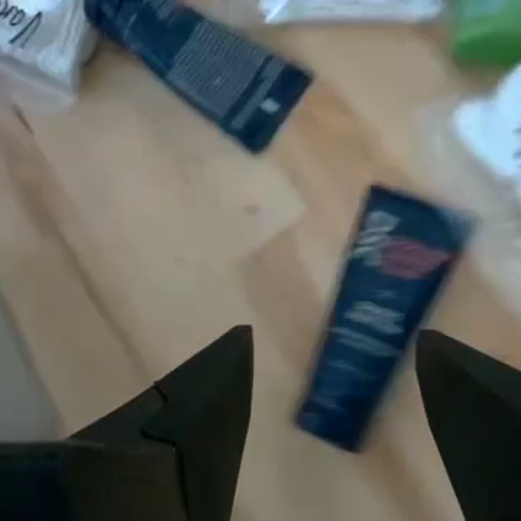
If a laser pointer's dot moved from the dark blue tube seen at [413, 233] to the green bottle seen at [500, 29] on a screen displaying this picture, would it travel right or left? Right
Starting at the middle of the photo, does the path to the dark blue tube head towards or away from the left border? Away from
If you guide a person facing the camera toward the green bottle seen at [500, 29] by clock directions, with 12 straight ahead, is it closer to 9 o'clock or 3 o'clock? 9 o'clock
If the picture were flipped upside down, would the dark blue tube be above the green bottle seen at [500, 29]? Yes
